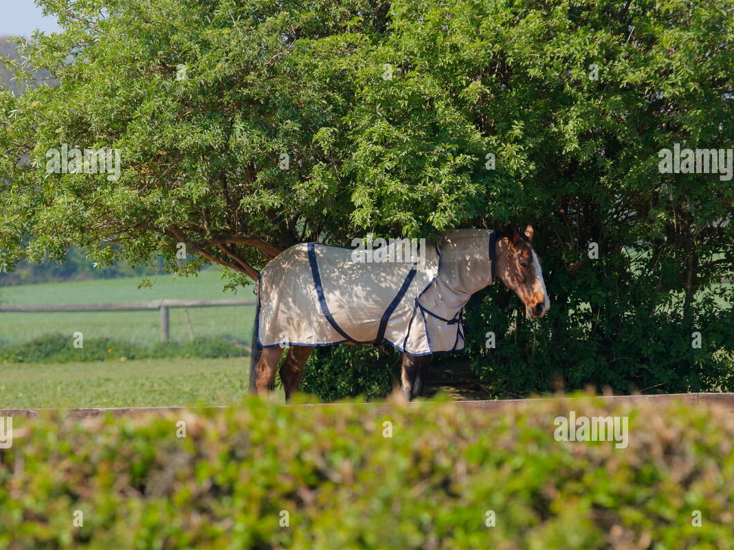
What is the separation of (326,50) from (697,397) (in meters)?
5.30

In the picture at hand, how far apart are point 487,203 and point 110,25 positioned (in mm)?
4745

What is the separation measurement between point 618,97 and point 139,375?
553 inches

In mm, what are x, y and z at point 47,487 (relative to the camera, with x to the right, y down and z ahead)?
(-1550, 1030, 3971)

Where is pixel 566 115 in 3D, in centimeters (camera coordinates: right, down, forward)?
(218, -174, 886)

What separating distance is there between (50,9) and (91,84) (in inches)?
91.7

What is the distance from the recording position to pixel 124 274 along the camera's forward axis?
213 ft

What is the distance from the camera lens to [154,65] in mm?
8893

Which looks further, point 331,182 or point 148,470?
point 331,182

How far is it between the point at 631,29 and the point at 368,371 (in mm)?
5615

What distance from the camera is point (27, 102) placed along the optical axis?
963 centimetres

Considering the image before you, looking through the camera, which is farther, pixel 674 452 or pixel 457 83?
pixel 457 83

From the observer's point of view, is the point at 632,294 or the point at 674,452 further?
the point at 632,294

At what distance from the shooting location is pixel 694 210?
9.40 m

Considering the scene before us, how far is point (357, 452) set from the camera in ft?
13.2

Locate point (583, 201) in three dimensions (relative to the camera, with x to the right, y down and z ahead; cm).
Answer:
(284, -96, 1056)

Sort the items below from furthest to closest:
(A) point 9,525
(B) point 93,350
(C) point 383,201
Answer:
(B) point 93,350 > (C) point 383,201 > (A) point 9,525

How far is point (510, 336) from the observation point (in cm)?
1081

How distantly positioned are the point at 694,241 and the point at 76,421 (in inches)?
343

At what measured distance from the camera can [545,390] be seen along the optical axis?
10.6 meters

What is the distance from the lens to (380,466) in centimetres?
393

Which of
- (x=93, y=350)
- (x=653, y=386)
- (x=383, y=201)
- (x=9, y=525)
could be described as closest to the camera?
(x=9, y=525)

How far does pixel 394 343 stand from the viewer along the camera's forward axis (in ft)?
28.7
